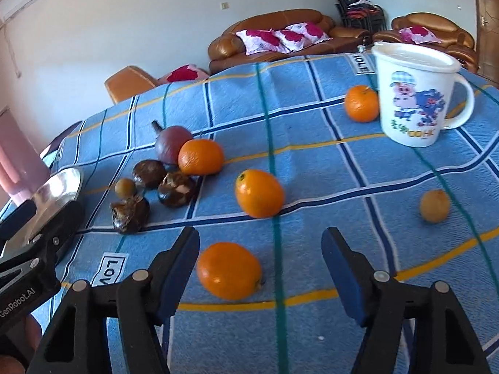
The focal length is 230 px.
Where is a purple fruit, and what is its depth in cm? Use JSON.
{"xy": [172, 143], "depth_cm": 23.9}
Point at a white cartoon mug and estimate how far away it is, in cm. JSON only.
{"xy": [418, 96], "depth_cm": 16.1}
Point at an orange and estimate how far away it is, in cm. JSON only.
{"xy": [229, 270], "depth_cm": 12.3}
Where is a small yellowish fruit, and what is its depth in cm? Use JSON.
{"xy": [435, 205], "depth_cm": 12.6}
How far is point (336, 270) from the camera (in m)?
0.083
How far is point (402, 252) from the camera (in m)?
0.125
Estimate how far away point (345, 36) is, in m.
2.558
